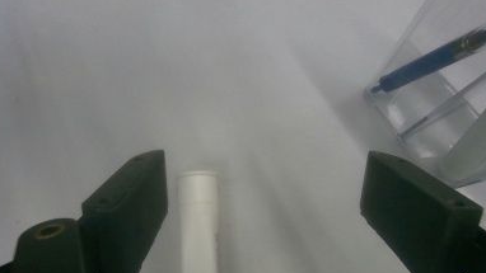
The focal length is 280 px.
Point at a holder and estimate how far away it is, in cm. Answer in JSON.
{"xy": [439, 114], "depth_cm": 17.9}
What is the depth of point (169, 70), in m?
0.21
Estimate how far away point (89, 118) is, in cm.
20.4
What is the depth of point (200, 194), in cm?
15.8
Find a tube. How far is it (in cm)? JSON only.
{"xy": [199, 236], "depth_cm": 15.2}
